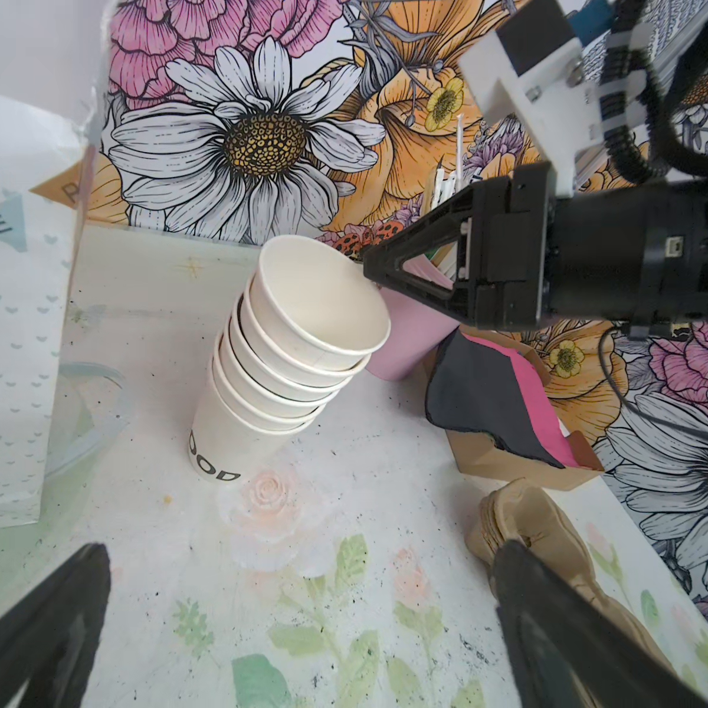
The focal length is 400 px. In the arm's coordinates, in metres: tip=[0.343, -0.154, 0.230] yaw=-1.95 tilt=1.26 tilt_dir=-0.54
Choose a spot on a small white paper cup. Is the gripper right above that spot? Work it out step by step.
Small white paper cup: at (280, 362)
Where the gripper would land: (142, 672)
Error right in the image ≈ 0.022 m
Error up in the image ≈ 0.128 m
Image right, in the arm's axes = (cos(yaw), sin(yaw)) = (cos(-1.95), sin(-1.95)) = (-0.370, -0.929)
Image up, in the arm's axes = (-sin(yaw), cos(yaw)) = (0.929, -0.370)
Move = error right * image right + error up * image up = 0.022 * (-0.370, -0.929) + 0.128 * (0.929, -0.370) = (0.111, -0.068) m
Target = tip + move = (0.343, -0.154) + (0.111, -0.068) = (0.454, -0.222) m
Distance to move = sqrt(0.111^2 + (-0.068)^2) = 0.130 m
Lined up (within 0.02 m)? 0.130 >= 0.02, so no
